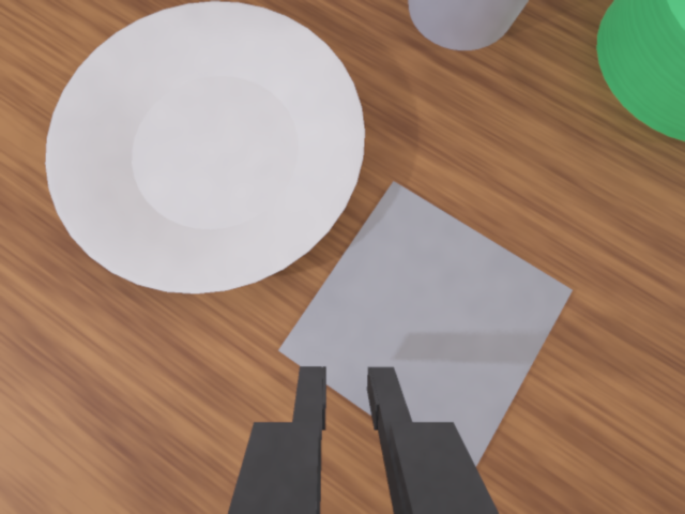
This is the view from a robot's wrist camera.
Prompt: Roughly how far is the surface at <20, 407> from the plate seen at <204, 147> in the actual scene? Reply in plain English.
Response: That's roughly 158 mm.

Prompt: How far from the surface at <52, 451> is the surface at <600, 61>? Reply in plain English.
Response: Somewhere around 357 mm.

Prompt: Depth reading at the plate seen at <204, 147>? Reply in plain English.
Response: Looks like 217 mm.

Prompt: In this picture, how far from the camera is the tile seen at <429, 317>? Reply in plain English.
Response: The tile seen at <429, 317> sits about 198 mm away.

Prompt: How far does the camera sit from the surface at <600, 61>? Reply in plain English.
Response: Looks like 229 mm.

